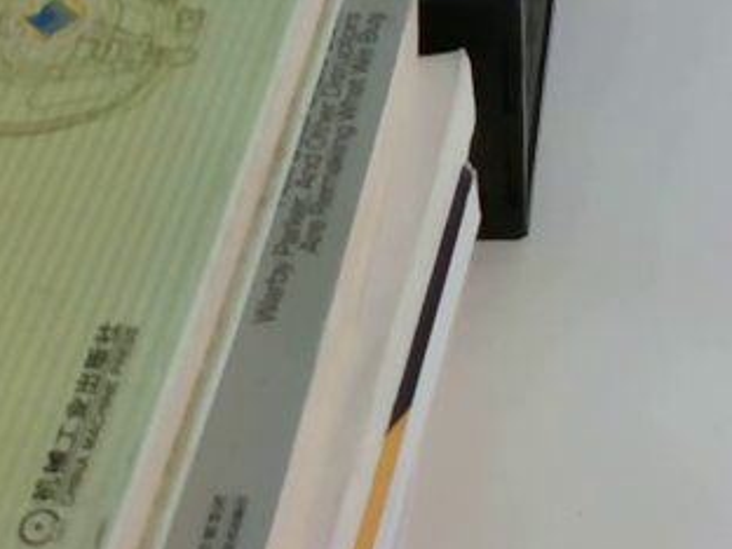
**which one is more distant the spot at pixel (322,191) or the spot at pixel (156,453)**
The spot at pixel (322,191).

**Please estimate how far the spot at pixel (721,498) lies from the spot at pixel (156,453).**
Approximately 17.8 centimeters.

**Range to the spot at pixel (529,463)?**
Approximately 37.1 centimeters.

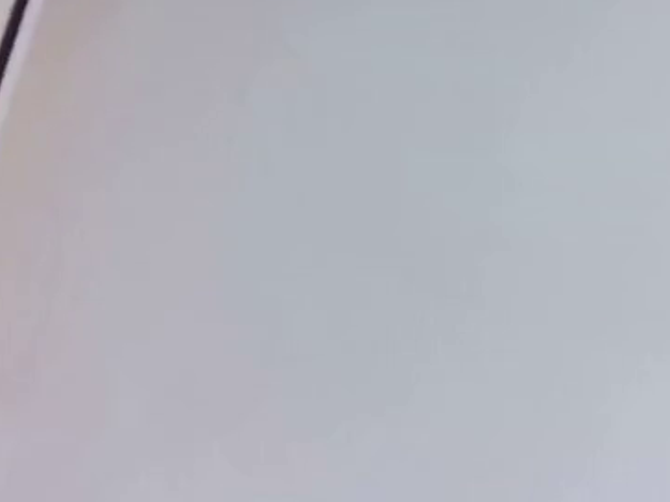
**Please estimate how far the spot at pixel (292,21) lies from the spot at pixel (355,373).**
Approximately 13.6 centimeters.

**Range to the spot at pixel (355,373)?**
Approximately 40.2 centimeters.

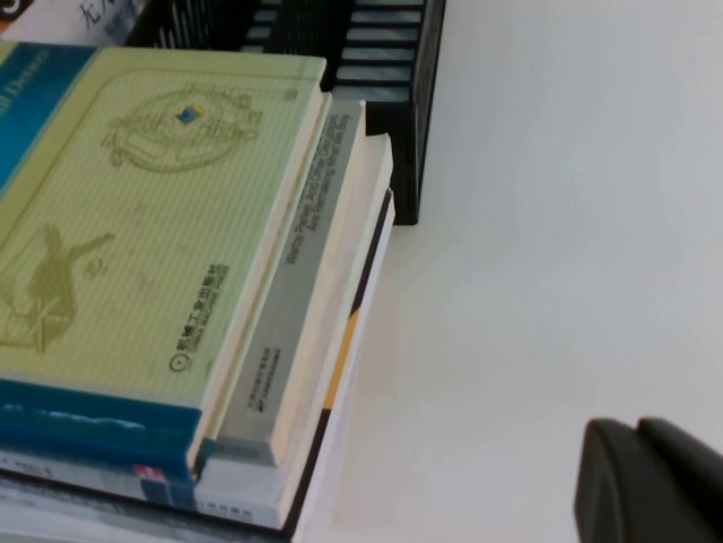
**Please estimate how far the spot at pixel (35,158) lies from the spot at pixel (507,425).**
Approximately 24.5 centimeters.

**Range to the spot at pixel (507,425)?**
Approximately 33.9 centimeters.

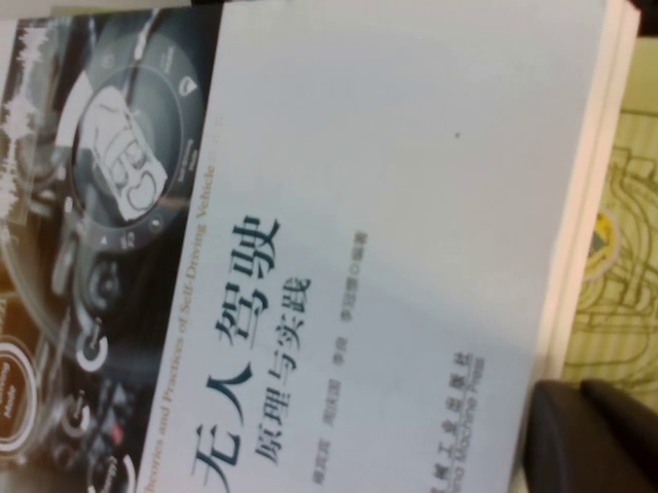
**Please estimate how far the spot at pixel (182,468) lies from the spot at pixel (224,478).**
Approximately 1.4 centimeters.

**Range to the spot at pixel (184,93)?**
Approximately 16.5 centimeters.

